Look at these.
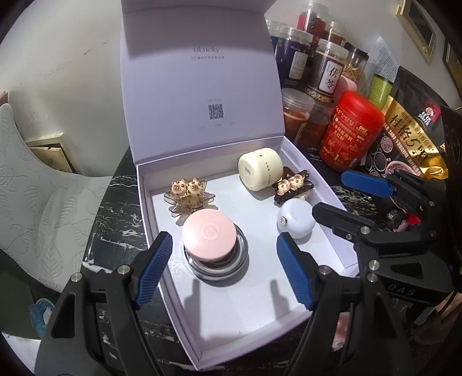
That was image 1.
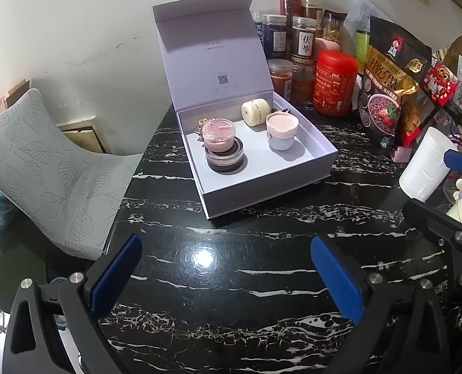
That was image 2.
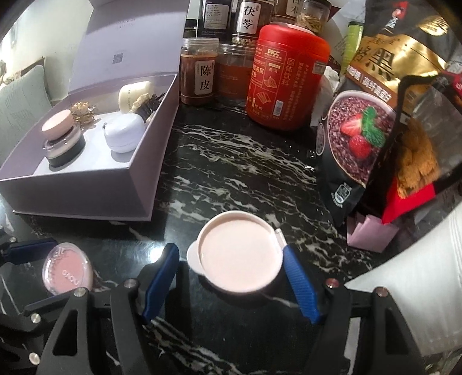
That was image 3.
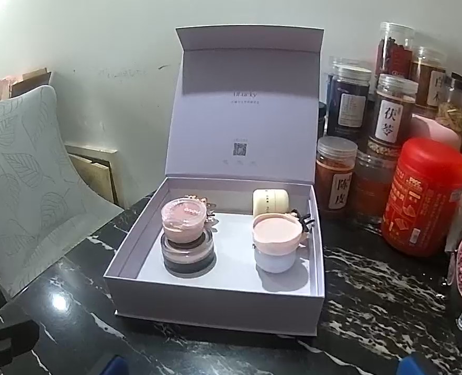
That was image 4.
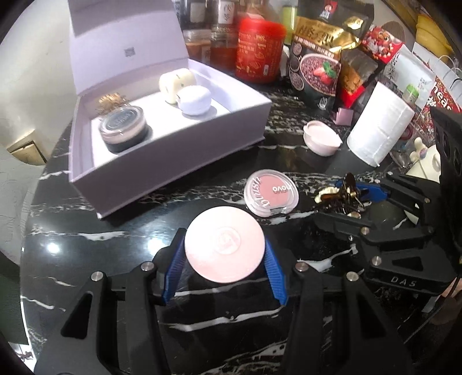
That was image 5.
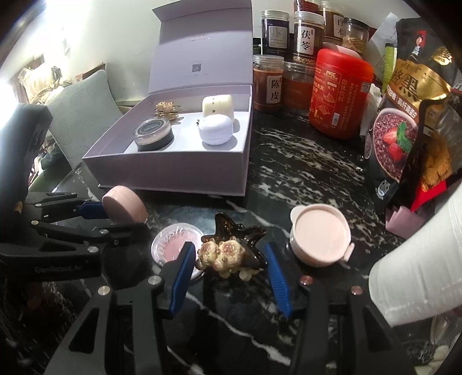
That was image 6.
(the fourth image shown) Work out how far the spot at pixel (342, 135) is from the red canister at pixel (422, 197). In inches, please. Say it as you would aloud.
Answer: seven inches
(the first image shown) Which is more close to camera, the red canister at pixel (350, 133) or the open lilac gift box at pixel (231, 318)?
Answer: the open lilac gift box
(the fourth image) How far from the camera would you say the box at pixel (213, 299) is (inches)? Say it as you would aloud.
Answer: eleven inches
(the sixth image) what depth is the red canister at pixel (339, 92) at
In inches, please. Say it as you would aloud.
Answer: eight inches
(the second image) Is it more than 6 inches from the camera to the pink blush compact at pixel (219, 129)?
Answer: yep
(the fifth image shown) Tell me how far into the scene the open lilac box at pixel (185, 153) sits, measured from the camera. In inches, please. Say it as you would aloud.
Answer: six inches
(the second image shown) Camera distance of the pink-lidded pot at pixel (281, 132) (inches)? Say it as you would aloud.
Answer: thirteen inches
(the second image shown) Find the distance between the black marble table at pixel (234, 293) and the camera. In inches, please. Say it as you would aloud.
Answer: nine inches
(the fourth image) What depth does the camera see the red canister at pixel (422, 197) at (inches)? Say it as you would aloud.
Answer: fourteen inches
